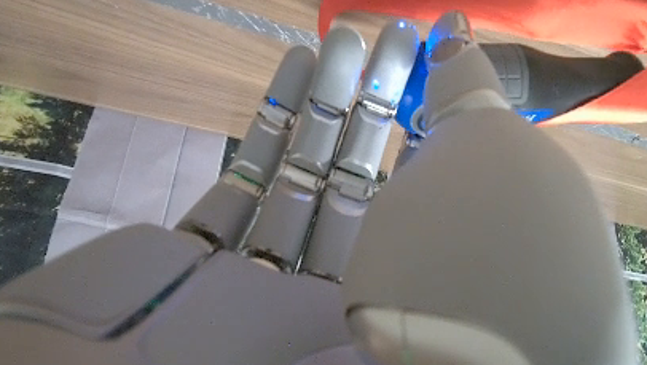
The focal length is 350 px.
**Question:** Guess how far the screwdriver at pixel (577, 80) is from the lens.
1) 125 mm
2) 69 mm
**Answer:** 1

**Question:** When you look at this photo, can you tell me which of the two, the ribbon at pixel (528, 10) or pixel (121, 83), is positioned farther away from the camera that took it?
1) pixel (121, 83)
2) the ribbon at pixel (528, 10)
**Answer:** 1

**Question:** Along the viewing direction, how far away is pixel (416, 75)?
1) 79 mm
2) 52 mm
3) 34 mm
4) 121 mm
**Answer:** 4

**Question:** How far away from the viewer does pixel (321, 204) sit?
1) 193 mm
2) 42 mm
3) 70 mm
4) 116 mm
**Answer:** 4

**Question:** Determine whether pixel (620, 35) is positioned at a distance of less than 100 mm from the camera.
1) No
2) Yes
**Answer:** 1

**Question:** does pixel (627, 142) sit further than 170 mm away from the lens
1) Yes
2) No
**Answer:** 1

